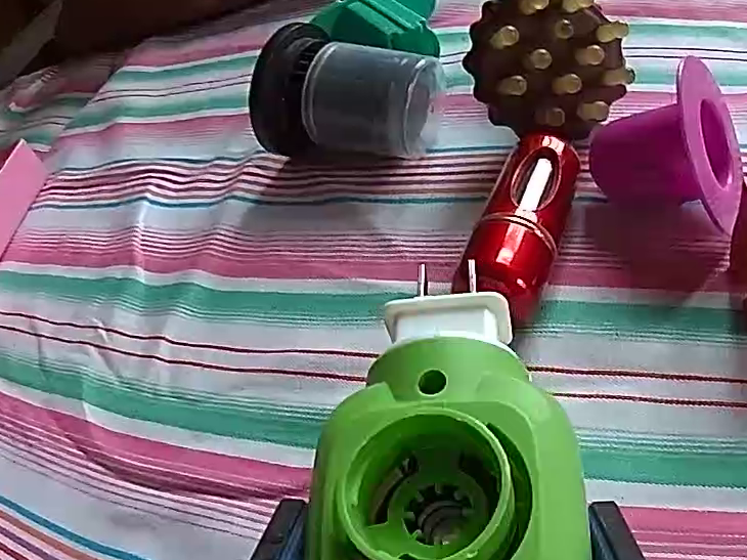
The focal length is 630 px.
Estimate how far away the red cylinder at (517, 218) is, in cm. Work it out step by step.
True size ≈ 2.4 cm
Edge pixels: (486, 203), (560, 239)
Apparent size = √((560 - 486)² + (239 - 203)²) = 82 px
Distance from the camera = focal length × true size / apparent size = 630 × 2.4 / 82 = 18.4 cm
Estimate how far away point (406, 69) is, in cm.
21.6
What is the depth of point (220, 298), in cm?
21.8
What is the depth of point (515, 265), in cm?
16.9
